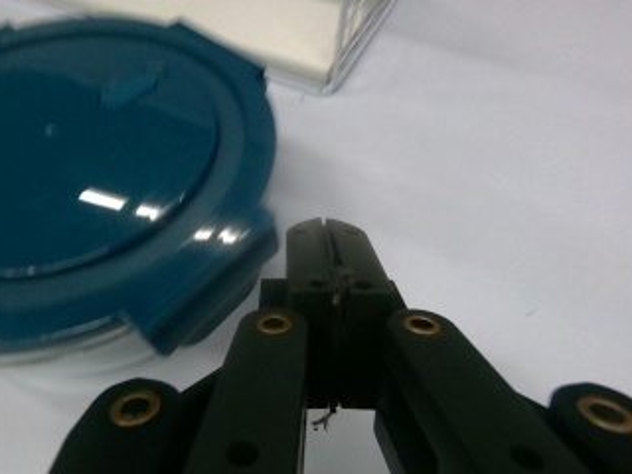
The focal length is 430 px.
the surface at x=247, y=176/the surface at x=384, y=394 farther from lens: The surface at x=247, y=176.
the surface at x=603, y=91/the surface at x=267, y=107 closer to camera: The surface at x=267, y=107.
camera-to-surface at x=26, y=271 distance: 10.8 cm.
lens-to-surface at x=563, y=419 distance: 5.8 cm.
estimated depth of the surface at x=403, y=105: 26.4 cm.
